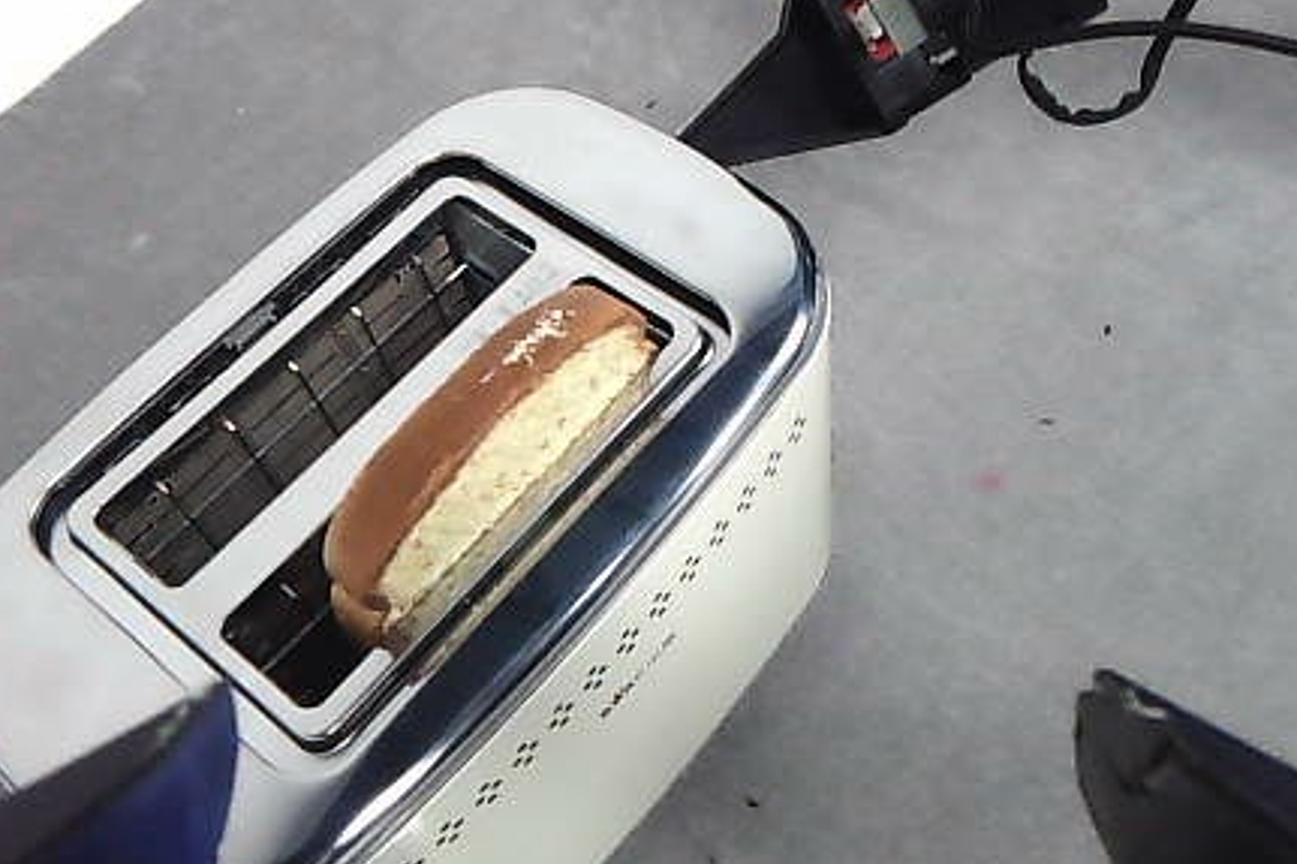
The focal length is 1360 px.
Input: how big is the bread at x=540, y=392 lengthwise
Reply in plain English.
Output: 4.0 in.
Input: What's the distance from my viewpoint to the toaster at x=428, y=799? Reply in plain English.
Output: Close to 12.8 in.
